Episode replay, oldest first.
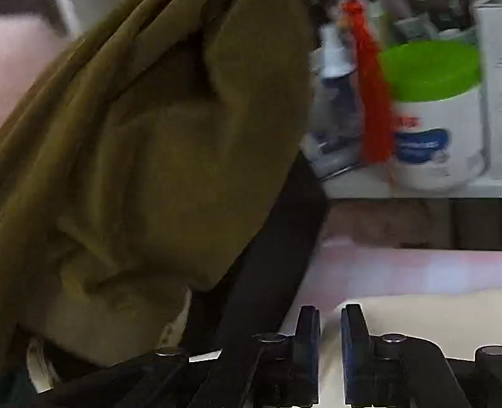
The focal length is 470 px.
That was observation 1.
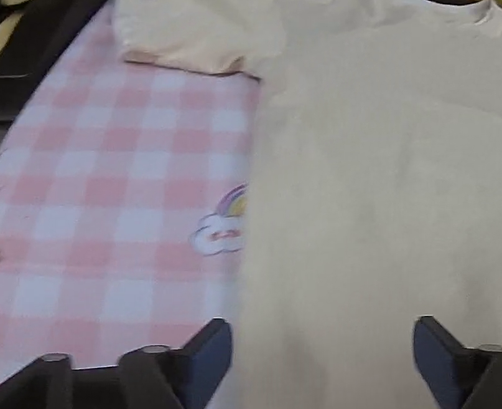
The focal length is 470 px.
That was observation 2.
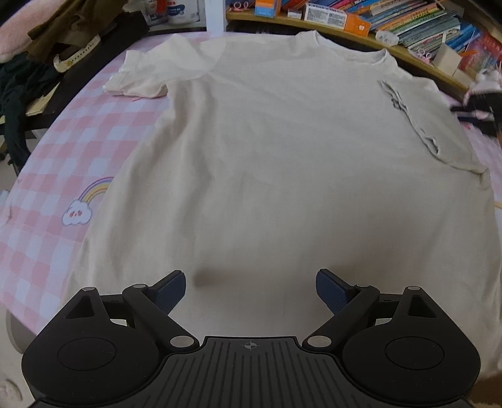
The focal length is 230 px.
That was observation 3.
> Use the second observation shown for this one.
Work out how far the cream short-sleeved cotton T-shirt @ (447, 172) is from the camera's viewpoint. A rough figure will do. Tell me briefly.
About 33 cm from the camera.
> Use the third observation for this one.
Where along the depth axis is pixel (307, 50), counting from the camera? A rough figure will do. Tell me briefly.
About 36 cm.
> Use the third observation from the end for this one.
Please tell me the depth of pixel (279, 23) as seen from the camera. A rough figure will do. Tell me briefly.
Looks like 20 cm.
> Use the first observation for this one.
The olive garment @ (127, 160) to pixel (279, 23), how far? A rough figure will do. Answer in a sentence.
They're about 9 cm apart.
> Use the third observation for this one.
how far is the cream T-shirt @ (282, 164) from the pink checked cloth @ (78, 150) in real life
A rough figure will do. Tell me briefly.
About 25 cm, straight-line.
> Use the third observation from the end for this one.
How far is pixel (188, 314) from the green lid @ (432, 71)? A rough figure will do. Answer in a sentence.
I'd say 23 cm.
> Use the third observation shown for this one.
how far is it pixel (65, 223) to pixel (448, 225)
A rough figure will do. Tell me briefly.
Around 42 cm, point to point.
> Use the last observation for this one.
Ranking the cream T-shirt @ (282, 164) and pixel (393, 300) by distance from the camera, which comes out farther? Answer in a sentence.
The cream T-shirt @ (282, 164) is further.
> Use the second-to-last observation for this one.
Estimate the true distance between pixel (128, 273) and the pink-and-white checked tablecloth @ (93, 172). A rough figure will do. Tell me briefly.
Close to 9 cm.
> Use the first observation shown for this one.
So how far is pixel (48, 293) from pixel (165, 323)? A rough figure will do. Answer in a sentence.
My estimate is 6 cm.
